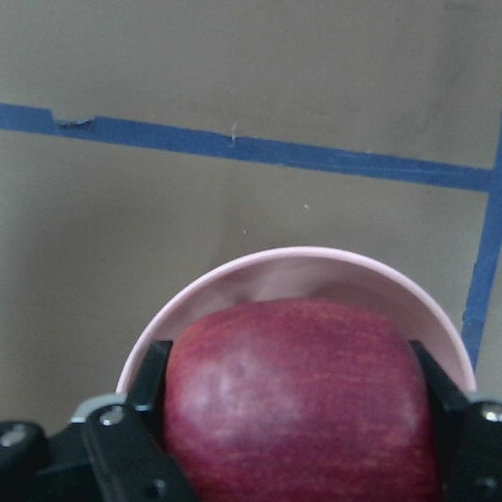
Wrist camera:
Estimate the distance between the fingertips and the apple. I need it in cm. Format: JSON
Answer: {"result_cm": 4.8}
